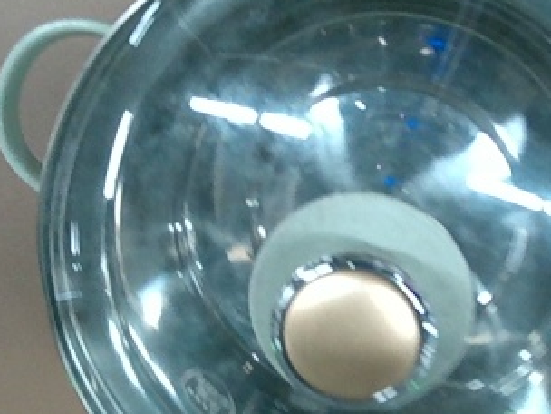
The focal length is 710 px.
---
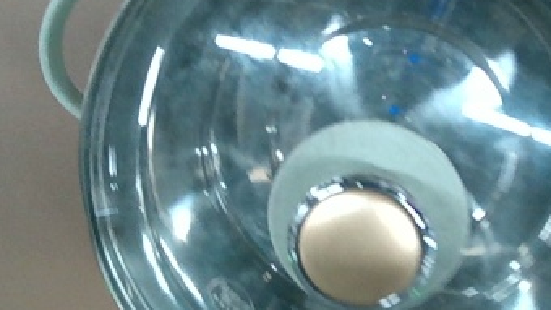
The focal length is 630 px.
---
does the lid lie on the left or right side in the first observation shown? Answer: Right
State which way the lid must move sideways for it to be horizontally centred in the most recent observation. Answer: Left
